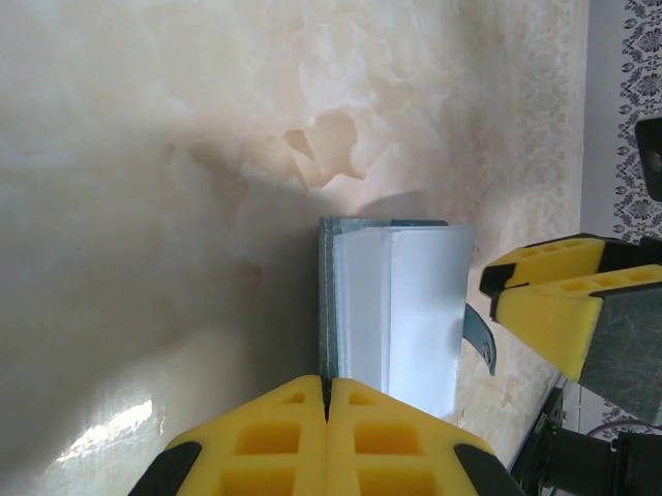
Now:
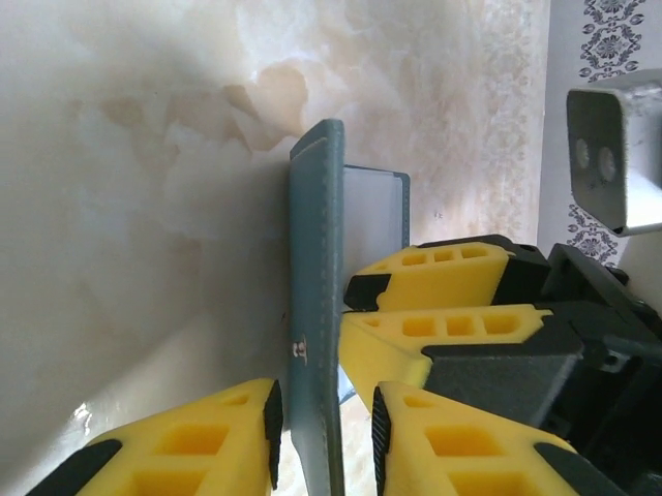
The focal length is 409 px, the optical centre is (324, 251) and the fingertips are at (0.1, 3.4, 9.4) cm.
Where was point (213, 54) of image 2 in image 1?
[279, 103]
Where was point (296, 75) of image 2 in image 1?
[347, 120]
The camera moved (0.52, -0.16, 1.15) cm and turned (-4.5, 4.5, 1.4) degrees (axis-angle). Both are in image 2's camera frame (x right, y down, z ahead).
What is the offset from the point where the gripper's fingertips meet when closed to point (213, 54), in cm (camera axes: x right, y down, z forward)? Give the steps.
Match in image 1: (279, 103)
Lens distortion: small
Without the rotation = (279, 103) rotated by (4.5, -4.5, -1.4) degrees = (240, 65)
Parallax in x = 240 - 213 = 27 px
Pixels from centre = 240 - 324 = -84 px
Depth = (focal length * move right - pixels from centre * move ahead) / parallax = (409 * 0.52 - (-84) * 1.15) / 27 = (212.68 - (-96.6)) / 27 = 309.28 / 27 = 11.5 cm
Right of the camera = (x - centre x) * depth / focal length = (213 - 324) * 11.5 / 409 = -3.1 cm
Down from the camera = (y - centre y) * depth / focal length = (54 - 251) * 11.5 / 409 = -5.5 cm
From the fingertips = (right, down, depth) - fingertips = (-3.1, -5.5, 11.5) - (0.1, 3.4, 9.4) = (-3.2, -8.9, 2.1) cm
Is that point where the fingertips would close? no
